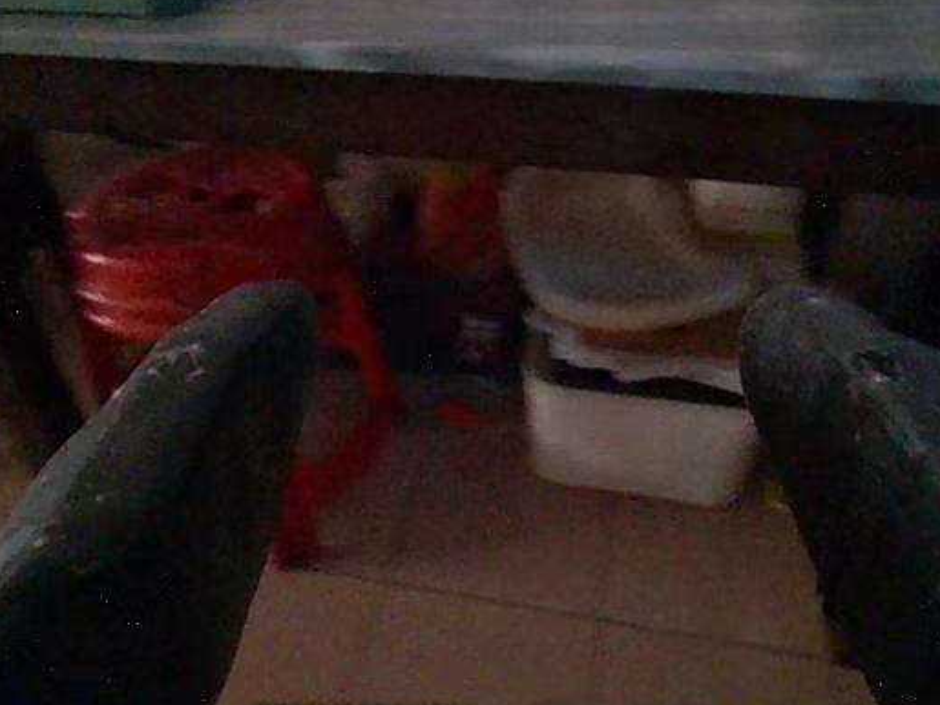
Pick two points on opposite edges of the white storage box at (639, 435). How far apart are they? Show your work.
Real size ≈ 29.6 cm
Edge pixels: (525, 401), (751, 469)
Apparent size = √((751 − 525)² + (469 − 401)²) = 236 px
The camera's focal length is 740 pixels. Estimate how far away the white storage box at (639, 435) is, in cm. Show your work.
Depth = focal length × real size ÷ apparent size = 740 × 29.6 ÷ 236 = 92.8 cm
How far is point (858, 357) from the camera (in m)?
0.07
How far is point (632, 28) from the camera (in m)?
0.50
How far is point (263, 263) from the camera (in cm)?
77.3
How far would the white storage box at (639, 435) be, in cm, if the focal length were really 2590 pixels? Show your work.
Depth = focal length × real size ÷ apparent size = 2590 × 29.6 ÷ 236 = 324.8 cm
